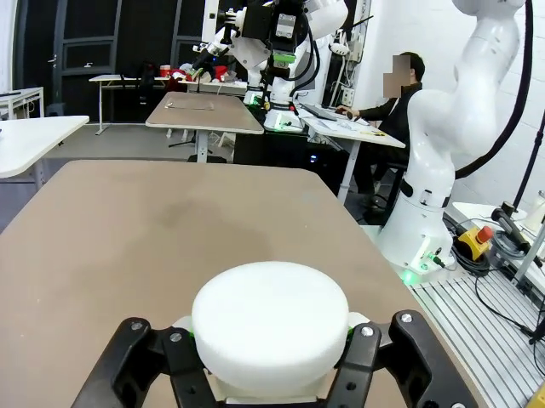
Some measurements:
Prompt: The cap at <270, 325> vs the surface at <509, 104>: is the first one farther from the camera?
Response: no

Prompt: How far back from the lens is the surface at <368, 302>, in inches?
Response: About 14.0 in from the camera.

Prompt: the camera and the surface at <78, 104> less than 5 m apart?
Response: yes

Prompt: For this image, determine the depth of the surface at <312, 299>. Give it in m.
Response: 0.101 m.

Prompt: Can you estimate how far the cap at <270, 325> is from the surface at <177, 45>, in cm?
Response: About 431.6 cm apart.

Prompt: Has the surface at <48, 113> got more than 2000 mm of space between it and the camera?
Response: yes

